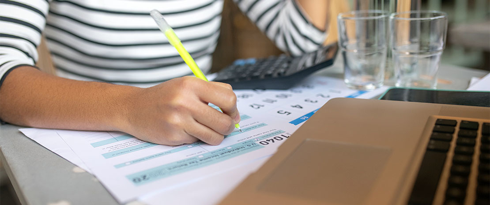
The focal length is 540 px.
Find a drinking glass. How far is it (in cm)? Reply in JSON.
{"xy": [363, 47], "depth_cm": 66.5}
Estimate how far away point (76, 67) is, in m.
0.81
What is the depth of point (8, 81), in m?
0.59
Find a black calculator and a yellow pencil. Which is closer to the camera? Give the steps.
Black calculator: pixel (276, 70), depth ≈ 69.2 cm
Yellow pencil: pixel (179, 47), depth ≈ 53.9 cm
Comparison: 53.9 < 69.2
Closer: yellow pencil
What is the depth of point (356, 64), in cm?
66.9
